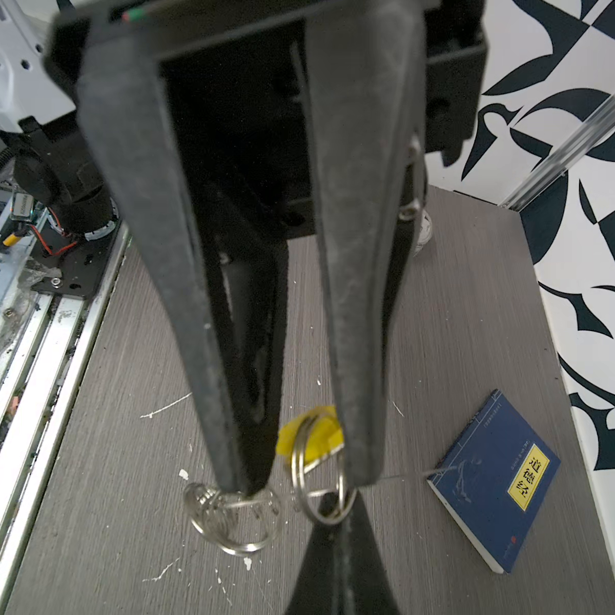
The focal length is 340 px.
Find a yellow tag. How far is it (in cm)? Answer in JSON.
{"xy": [522, 490], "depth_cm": 47.1}
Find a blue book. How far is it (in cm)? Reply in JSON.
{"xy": [498, 466], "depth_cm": 47.6}
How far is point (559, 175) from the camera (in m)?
0.721
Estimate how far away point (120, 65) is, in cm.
6.7
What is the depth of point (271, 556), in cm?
35.6
